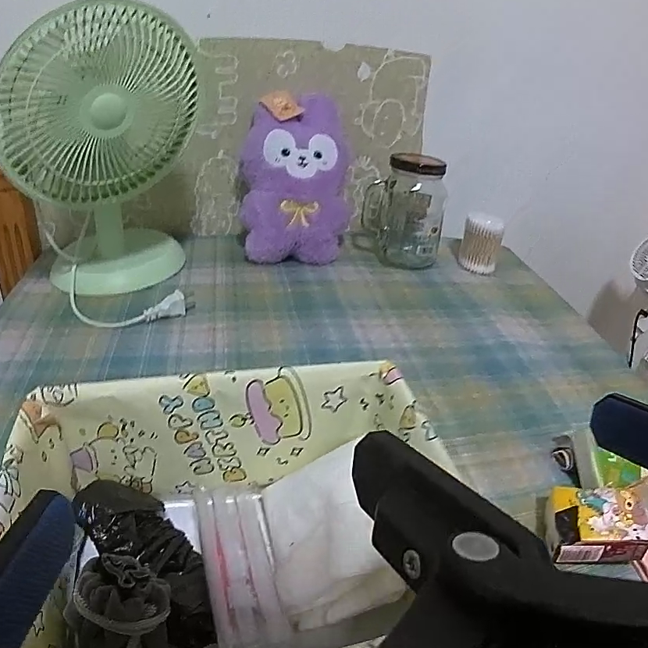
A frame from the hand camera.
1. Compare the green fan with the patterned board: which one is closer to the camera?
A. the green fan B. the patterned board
A
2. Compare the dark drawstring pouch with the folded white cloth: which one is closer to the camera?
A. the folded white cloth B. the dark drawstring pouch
B
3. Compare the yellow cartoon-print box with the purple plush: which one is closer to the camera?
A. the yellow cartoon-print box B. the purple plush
A
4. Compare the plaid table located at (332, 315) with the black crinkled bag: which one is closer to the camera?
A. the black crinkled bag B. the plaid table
A
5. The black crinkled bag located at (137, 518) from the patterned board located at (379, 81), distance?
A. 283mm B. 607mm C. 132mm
B
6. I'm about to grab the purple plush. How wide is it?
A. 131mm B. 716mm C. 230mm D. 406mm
A
